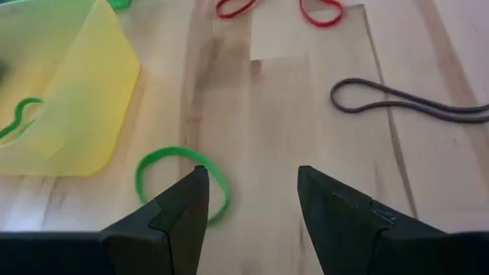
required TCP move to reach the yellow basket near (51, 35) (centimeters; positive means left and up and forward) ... +16.6, +5.5, +14.5
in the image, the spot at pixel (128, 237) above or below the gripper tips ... below
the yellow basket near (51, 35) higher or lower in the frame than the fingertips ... higher
